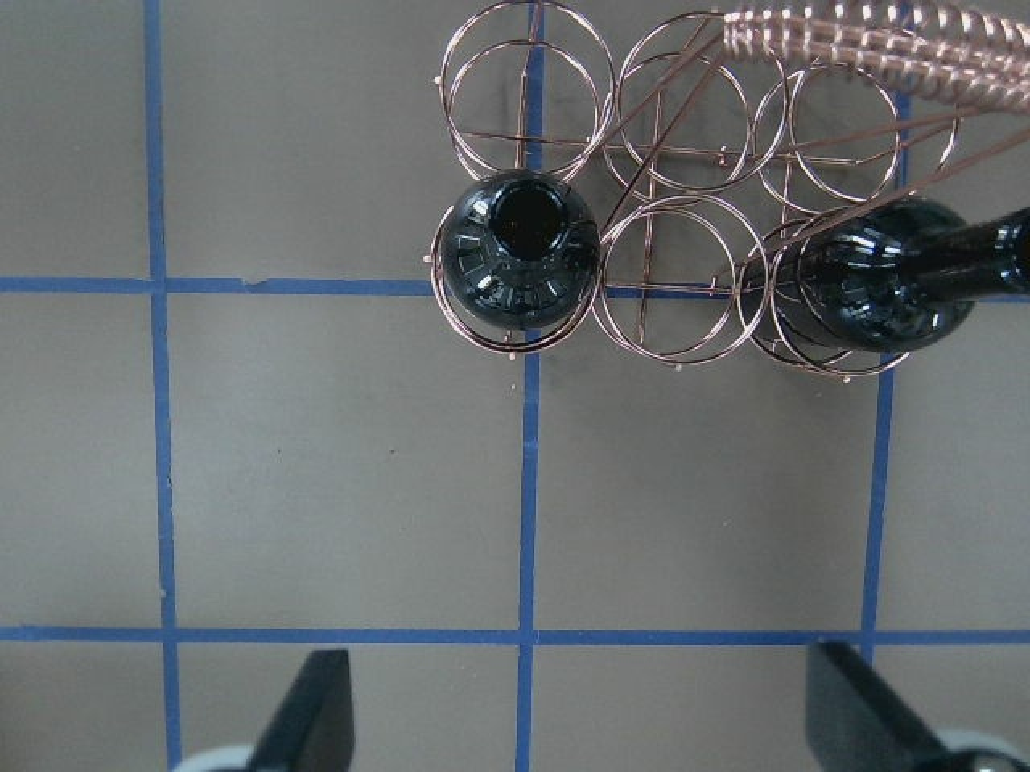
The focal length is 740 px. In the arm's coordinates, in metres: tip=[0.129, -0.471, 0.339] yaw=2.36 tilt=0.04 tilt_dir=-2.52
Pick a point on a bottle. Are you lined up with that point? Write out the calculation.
Bottle: pixel (889, 282)
Spot straight below the gripper: (534, 445)
Gap right in the picture ~ 0.145 m
Gap up in the picture ~ 0.092 m
Picture right, in the arm's axes = (cos(yaw), sin(yaw)) = (cos(2.36), sin(2.36)) = (-0.710, 0.704)
Picture up, in the arm's axes = (-sin(yaw), cos(yaw)) = (-0.704, -0.710)
Move = gap right * picture right + gap up * picture up = 0.145 * (-0.710, 0.704) + 0.092 * (-0.704, -0.710) = (-0.168, 0.037) m
New position = tip + move = (0.129, -0.471) + (-0.168, 0.037) = (-0.039, -0.434) m
Distance to move = sqrt((-0.168)**2 + 0.037**2) = 0.172 m
Lined up (within 0.02 m)? 0.172 >= 0.02, so no
